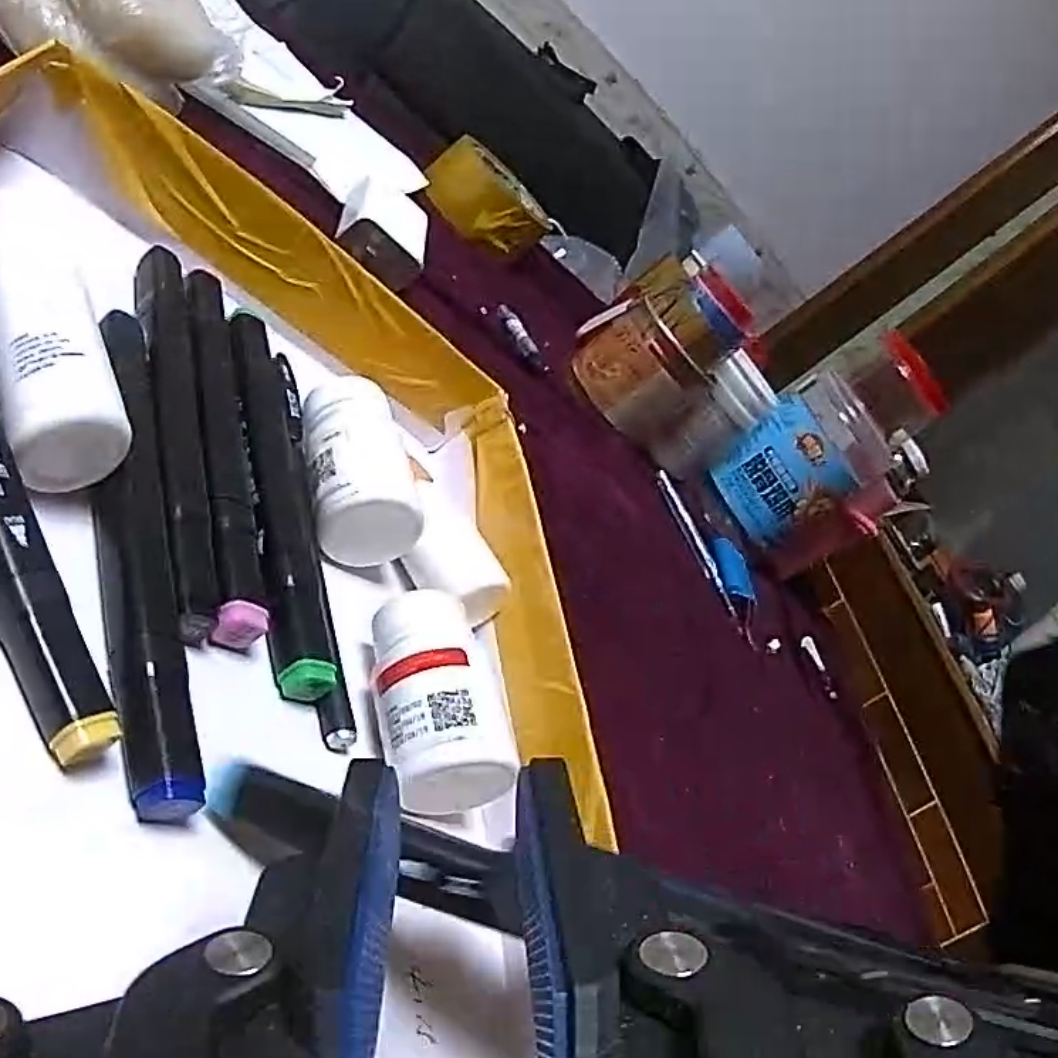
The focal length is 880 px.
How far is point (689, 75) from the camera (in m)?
1.649
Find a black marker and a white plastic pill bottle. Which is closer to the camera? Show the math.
Black marker: at (23, 598), depth ≈ 15.7 cm
White plastic pill bottle: at (442, 715), depth ≈ 21.6 cm
Comparison: 15.7 < 21.6
Closer to the camera: black marker
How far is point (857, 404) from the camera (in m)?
0.663
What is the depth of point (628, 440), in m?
0.635
